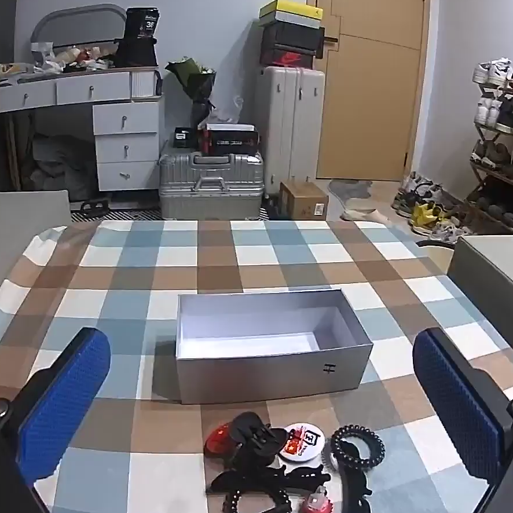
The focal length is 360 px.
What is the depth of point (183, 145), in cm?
161.9
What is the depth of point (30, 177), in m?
1.690
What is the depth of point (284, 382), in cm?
31.2
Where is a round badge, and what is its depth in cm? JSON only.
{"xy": [304, 445], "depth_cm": 26.7}
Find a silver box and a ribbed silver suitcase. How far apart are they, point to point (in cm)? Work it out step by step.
Silver box: at (242, 346), depth ≈ 38.8 cm
Ribbed silver suitcase: at (197, 187), depth ≈ 157.0 cm
Difference in the image plane ≈ 42.0 cm
Depth difference = 157.0 - 38.8 = 118.2 cm
Total distance = √(difference in the image plane² + depth difference²) = √(42.0² + 118.2²) = 125.4 cm
